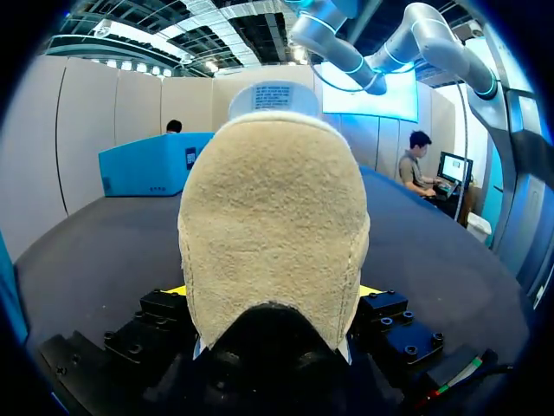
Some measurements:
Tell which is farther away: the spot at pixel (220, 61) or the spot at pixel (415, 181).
spot at pixel (220, 61)
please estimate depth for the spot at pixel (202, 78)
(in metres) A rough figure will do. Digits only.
2.0
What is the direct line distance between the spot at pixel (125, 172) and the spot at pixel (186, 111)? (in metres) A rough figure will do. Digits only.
2.3
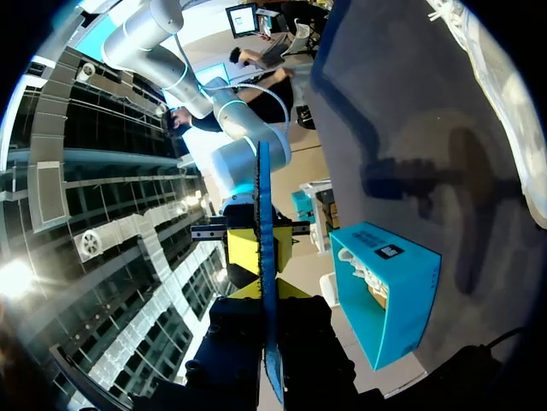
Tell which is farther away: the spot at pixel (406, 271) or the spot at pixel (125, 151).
spot at pixel (125, 151)
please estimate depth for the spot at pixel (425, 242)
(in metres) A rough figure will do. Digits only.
0.3
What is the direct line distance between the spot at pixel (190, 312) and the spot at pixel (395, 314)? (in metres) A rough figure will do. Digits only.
5.4
